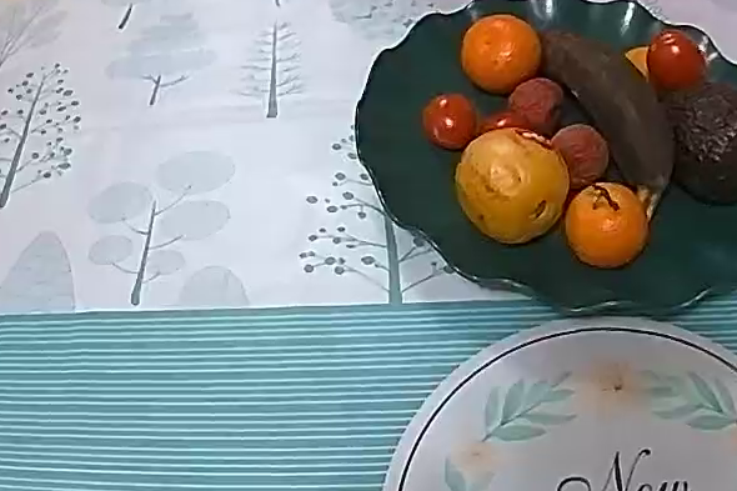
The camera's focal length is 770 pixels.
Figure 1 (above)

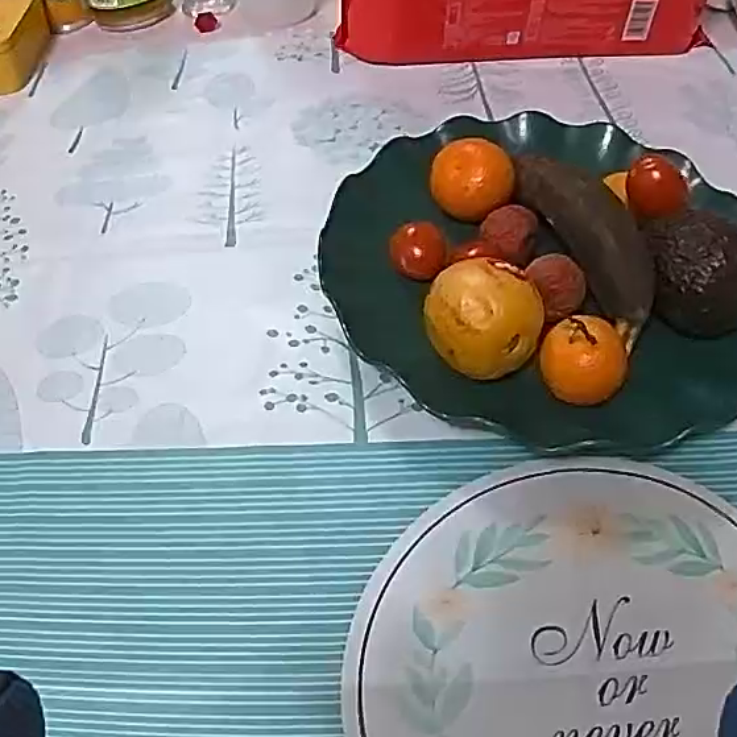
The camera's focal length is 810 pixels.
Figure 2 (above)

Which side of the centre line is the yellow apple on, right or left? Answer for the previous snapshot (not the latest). right
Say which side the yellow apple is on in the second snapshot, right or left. right
